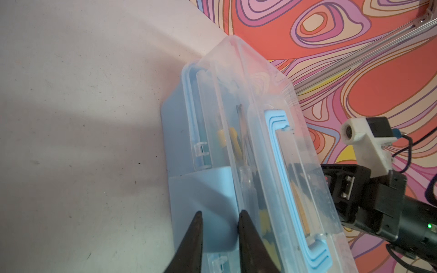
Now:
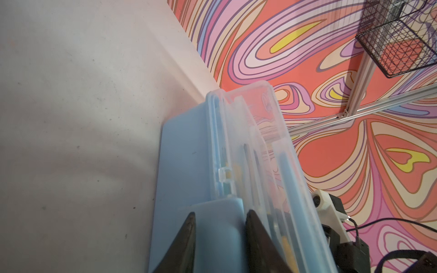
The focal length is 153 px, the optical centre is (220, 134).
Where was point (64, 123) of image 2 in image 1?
[70, 110]
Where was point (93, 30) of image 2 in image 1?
[74, 28]
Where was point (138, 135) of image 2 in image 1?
[134, 108]
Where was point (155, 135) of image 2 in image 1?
[150, 105]
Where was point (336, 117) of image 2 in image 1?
[412, 26]
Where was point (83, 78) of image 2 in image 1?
[75, 73]
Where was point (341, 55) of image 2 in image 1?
out of view
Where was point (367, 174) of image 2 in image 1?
out of view
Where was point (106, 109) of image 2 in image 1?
[100, 93]
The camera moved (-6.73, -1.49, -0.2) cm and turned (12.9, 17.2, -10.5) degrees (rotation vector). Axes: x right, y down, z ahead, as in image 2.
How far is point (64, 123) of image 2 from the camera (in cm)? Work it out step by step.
Same point in image 1: (70, 110)
Lens distortion: small
Corrected for the turn = (70, 110) rotated by (-12.9, -17.2, 10.5) degrees = (-43, 98)
Disparity in x = -43 - 64 = -107 px
Pixels from centre = -43 - 220 = -263 px
Depth = (focal length × move right - pixels from centre × move ahead) / disparity = (153 × (-6.73) - (-263) × (-0.2)) / (-107) = (-1029.69 - 52.6) / (-107) = -1082.29 / (-107) = 10.1 cm
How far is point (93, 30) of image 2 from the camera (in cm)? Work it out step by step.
Same point in image 1: (74, 28)
Lens distortion: small, but non-square pixels can throw off triangulation
Estimated depth ≈ 13.5 cm
